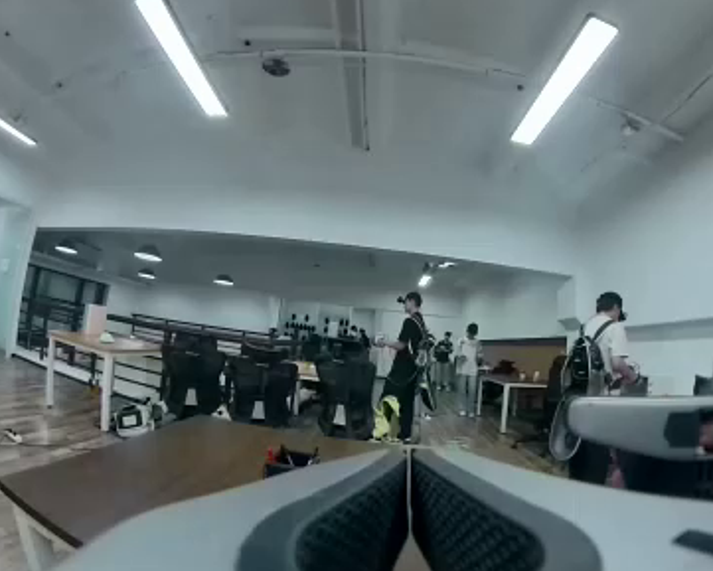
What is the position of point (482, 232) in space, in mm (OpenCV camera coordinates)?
(1439, -630, 3201)

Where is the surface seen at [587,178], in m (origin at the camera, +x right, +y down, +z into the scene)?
(2.632, -1.291, 2.744)

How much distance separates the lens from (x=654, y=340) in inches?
74.92

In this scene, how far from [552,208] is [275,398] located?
12.232 ft

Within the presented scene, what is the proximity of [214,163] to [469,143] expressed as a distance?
10.566 ft

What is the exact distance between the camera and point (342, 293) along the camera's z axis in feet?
16.049

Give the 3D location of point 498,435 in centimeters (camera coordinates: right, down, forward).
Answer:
(183.2, 199.8, 336.7)

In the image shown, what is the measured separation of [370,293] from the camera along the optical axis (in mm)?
4880

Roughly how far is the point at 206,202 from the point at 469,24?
11.241ft

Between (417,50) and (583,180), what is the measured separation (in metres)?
2.380

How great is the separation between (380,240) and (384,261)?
174.2cm

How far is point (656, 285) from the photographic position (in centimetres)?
189.0

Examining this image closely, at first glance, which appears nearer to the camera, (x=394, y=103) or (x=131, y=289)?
(x=394, y=103)

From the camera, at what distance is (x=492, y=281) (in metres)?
4.710

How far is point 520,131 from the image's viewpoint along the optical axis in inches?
79.92

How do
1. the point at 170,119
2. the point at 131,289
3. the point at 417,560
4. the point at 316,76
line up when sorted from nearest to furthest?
the point at 417,560, the point at 316,76, the point at 170,119, the point at 131,289

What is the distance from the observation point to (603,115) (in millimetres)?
1946

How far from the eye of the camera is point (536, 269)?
3050 millimetres

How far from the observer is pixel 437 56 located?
2.148 meters

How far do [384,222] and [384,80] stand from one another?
1.478 meters

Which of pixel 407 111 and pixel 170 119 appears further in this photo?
pixel 170 119

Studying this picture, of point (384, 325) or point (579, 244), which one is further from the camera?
point (384, 325)

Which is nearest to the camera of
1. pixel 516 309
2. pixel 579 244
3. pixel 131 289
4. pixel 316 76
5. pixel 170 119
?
pixel 316 76
